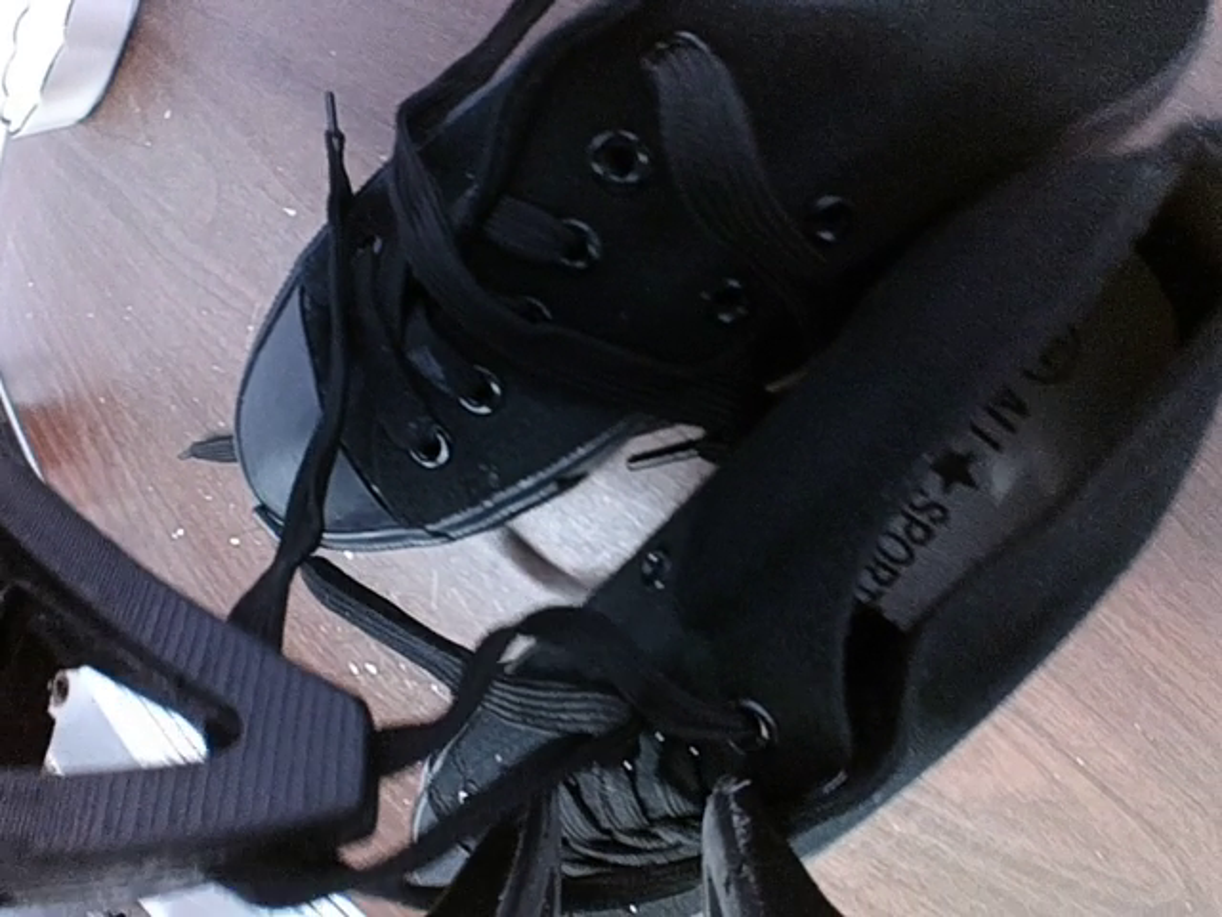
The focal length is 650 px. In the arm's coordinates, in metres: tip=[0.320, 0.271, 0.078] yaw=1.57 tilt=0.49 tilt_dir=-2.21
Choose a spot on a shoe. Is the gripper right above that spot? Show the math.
Shoe: at (608, 243)
Where the gripper would land: (649, 775)
Gap right in the image: about -0.007 m
Gap up in the image: about 0.085 m
Image right, in the arm's axes = (cos(yaw), sin(yaw)) = (cos(1.57), sin(1.57)) = (0.001, 1.000)
Image up, in the arm's axes = (-sin(yaw), cos(yaw)) = (-1.000, 0.001)
Move = gap right * image right + gap up * image up = -0.007 * (0.001, 1.000) + 0.085 * (-1.000, 0.001) = (-0.085, -0.007) m
New position = tip + move = (0.320, 0.271) + (-0.085, -0.007) = (0.235, 0.264) m
Length of the move = sqrt((-0.085)^2 + (-0.007)^2) = 0.085 m
Lined up (within 0.02 m)? 0.085 >= 0.02, so no
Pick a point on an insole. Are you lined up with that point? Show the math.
Insole: at (1054, 421)
Where the gripper would land: (649, 775)
Gap right in the image: about 0.066 m
Gap up in the image: about 0.057 m
Image right, in the arm's axes = (cos(yaw), sin(yaw)) = (cos(1.57), sin(1.57)) = (0.001, 1.000)
Image up, in the arm's axes = (-sin(yaw), cos(yaw)) = (-1.000, 0.001)
Move = gap right * image right + gap up * image up = 0.066 * (0.001, 1.000) + 0.057 * (-1.000, 0.001) = (-0.057, 0.066) m
New position = tip + move = (0.320, 0.271) + (-0.057, 0.066) = (0.263, 0.337) m
Length of the move = sqrt((-0.057)^2 + 0.066^2) = 0.087 m
Lined up (within 0.02 m)? 0.087 >= 0.02, so no
